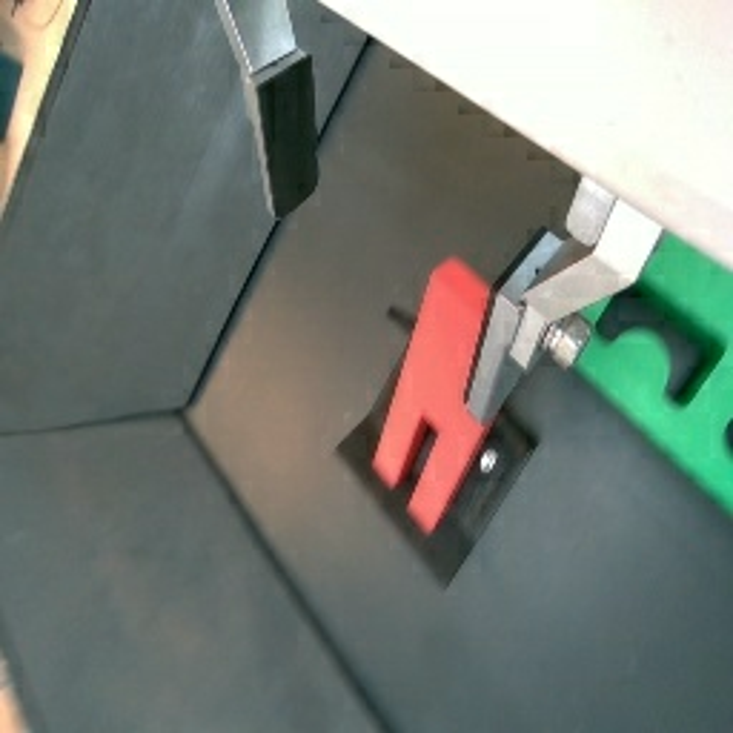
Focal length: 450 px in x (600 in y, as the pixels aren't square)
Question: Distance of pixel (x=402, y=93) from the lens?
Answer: Roughly 40.2 centimetres.

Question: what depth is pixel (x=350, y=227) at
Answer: Its depth is about 41.9 centimetres.

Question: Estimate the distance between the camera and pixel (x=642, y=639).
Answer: I'd say 30.8 centimetres.

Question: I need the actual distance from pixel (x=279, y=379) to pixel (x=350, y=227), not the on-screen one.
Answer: They're about 13.2 centimetres apart.

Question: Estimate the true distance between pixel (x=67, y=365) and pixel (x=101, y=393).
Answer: 3.9 centimetres

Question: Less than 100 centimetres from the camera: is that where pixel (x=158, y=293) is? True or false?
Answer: true

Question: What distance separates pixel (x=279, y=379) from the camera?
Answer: 44.6 centimetres or so.

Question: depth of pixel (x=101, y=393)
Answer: 47.2 centimetres.

